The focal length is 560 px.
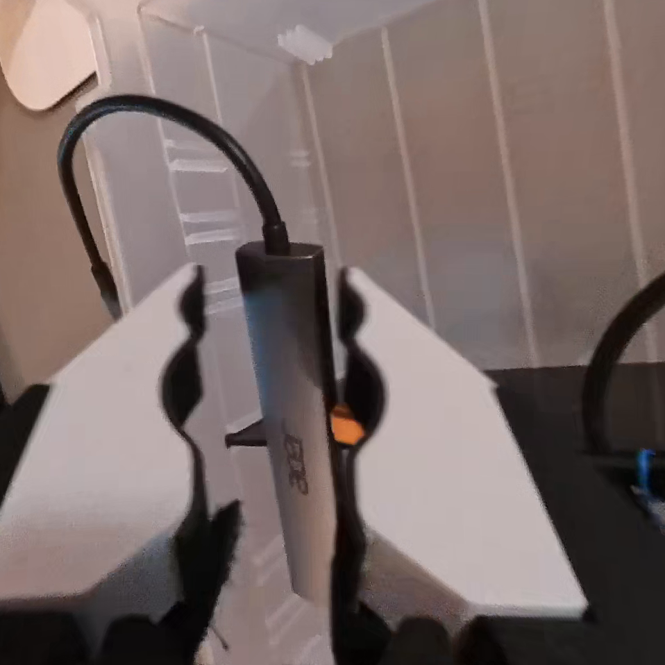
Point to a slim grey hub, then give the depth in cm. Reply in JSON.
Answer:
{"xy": [291, 419], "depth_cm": 14.5}

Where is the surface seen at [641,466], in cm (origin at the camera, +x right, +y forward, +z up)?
(5.4, 10.7, -2.4)

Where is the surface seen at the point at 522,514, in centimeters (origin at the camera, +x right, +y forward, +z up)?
(2.4, 7.6, -2.4)

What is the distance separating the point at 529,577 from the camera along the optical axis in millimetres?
69

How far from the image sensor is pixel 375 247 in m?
0.228

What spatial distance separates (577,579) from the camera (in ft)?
0.227

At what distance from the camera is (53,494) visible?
2.79 inches

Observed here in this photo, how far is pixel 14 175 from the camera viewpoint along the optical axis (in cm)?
32.1

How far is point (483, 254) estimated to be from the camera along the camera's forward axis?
0.691ft

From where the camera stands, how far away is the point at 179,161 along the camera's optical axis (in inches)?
6.84

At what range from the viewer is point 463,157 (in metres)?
0.206

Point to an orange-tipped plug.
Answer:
[345,432]
